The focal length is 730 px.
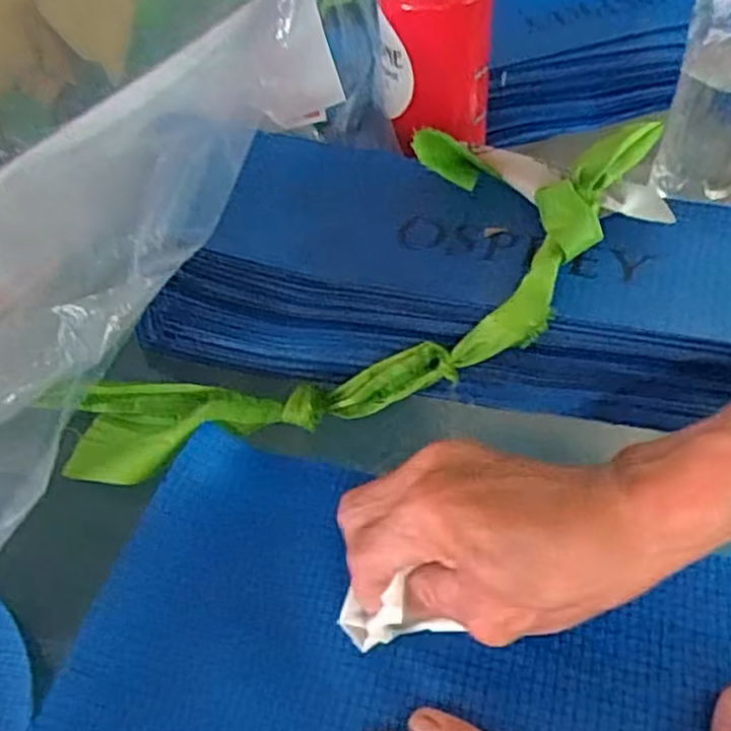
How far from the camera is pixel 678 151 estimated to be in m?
0.43

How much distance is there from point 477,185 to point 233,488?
7.96 inches

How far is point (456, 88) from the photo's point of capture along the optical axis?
437 mm

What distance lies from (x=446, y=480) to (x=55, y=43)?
0.44 meters

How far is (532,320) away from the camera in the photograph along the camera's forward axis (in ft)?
1.06

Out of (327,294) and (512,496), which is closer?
(512,496)

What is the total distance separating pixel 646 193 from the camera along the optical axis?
1.175 feet

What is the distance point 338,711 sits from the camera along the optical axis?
30.2cm

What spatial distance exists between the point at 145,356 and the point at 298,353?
0.322ft

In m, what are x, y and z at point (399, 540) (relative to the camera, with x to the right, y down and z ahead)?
(0.013, 0.066, 0.273)

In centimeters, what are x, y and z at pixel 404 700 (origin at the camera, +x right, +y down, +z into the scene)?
(1.6, 13.8, 30.1)

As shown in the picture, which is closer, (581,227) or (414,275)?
(581,227)

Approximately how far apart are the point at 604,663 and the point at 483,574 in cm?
8.9

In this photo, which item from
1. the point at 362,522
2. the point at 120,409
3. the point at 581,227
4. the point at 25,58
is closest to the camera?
the point at 362,522

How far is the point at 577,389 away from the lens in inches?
14.33

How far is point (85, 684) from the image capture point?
308mm

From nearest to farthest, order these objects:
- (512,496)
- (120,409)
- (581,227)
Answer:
(512,496), (581,227), (120,409)

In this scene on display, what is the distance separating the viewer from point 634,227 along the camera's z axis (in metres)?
0.36

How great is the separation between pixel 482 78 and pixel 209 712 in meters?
0.36

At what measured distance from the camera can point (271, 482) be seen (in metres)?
0.37

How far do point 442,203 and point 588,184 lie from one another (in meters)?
0.07

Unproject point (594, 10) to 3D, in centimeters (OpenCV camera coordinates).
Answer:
(18.1, -28.0, 57.7)

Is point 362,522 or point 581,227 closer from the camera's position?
point 362,522
